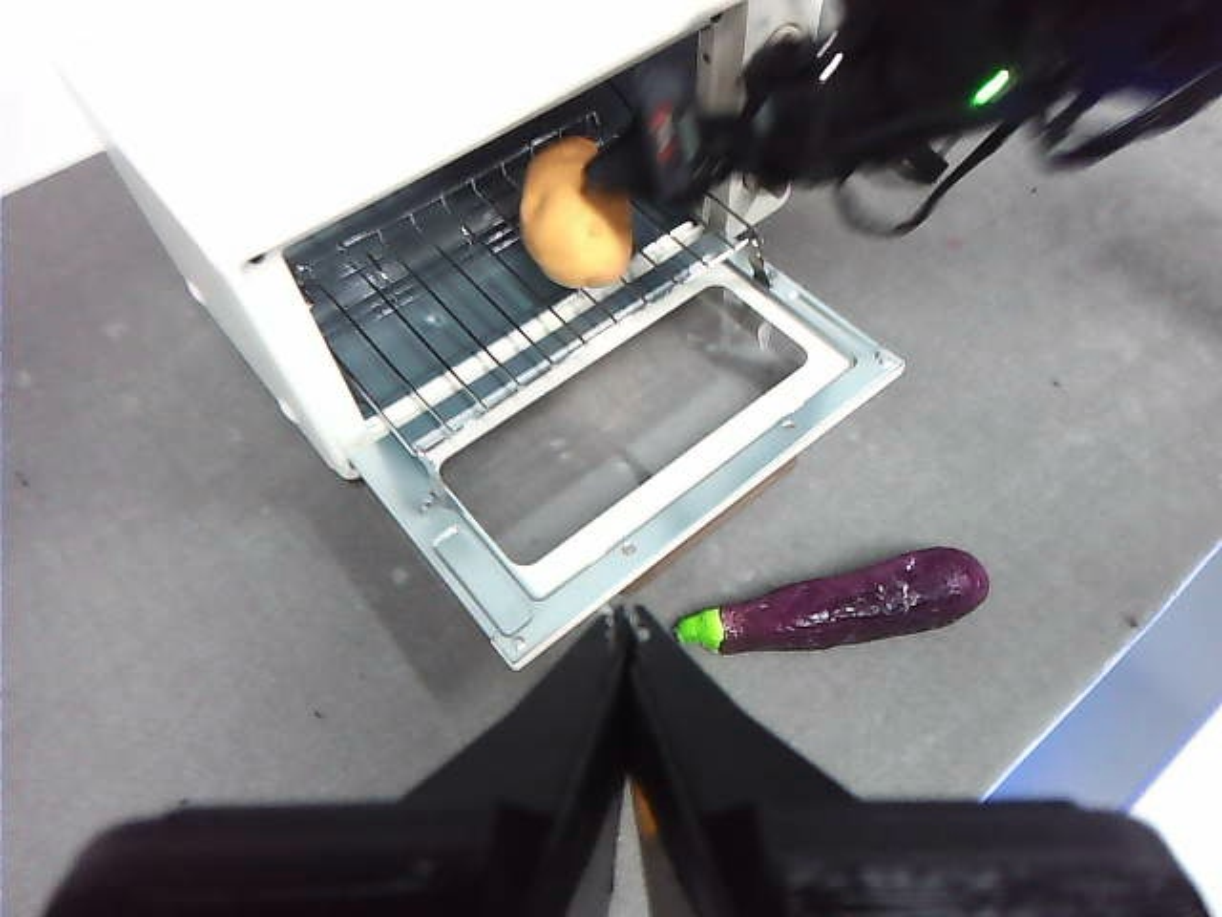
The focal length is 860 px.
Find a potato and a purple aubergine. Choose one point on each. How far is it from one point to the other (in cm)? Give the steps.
Potato: pixel (575, 228), depth ≈ 46.4 cm
Purple aubergine: pixel (909, 593), depth ≈ 44.4 cm
Difference across the image ≈ 25.8 cm
Depth difference = 46.4 - 44.4 = 2.0 cm
Straight-line distance = √(difference across the image² + depth difference²) = √(25.8² + 2.0²) = 25.9 cm
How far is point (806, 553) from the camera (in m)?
0.499
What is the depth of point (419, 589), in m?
0.495
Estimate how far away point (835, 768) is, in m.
0.434
